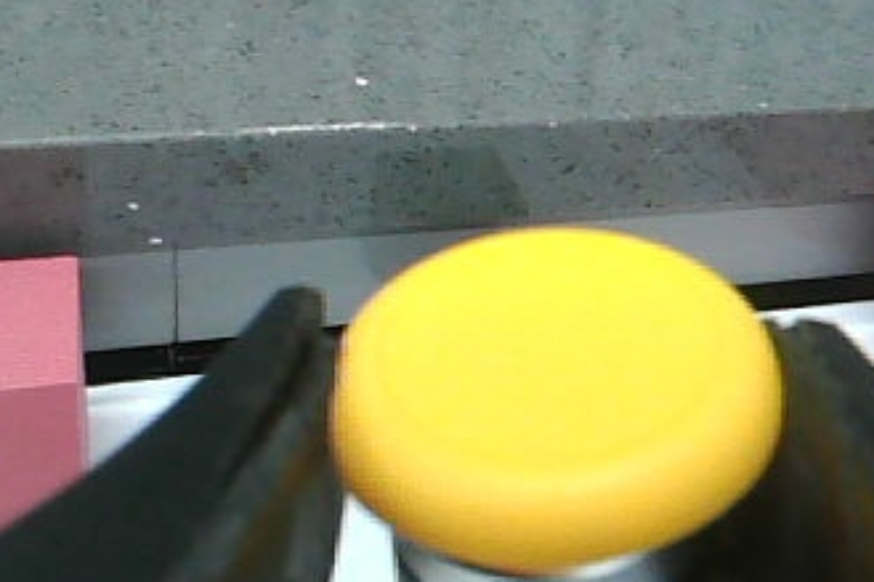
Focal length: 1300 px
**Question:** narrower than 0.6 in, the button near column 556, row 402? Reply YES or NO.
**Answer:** NO

